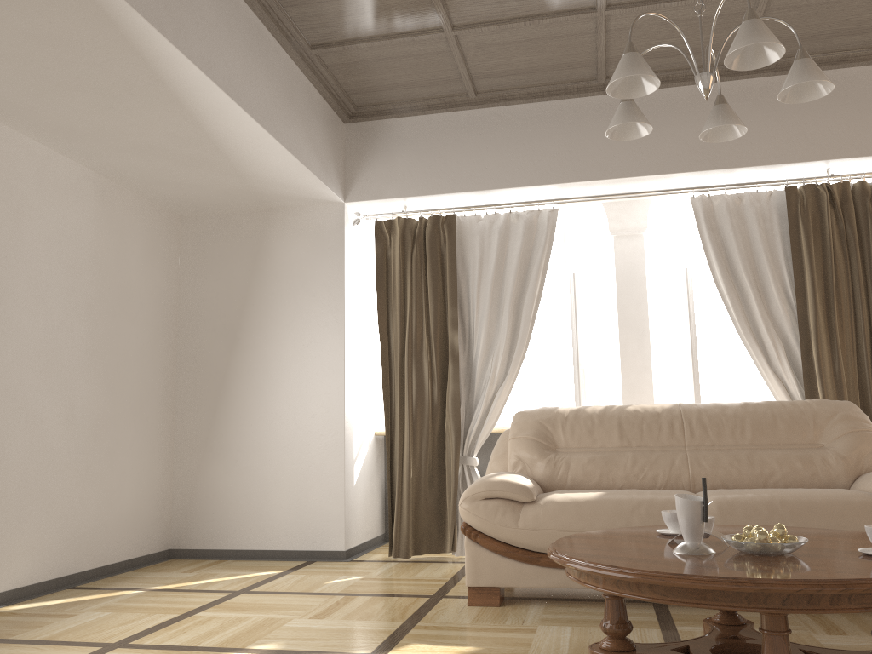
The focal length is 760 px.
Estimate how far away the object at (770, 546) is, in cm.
213.6
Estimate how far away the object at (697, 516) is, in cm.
218.1
